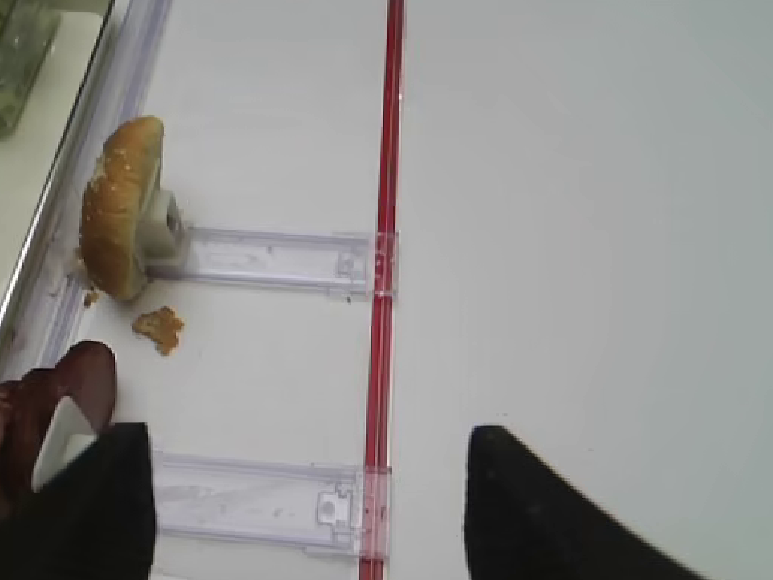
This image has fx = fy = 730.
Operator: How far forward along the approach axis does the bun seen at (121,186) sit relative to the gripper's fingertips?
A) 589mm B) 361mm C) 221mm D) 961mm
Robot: C) 221mm
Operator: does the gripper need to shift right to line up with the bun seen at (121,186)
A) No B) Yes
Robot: A) No
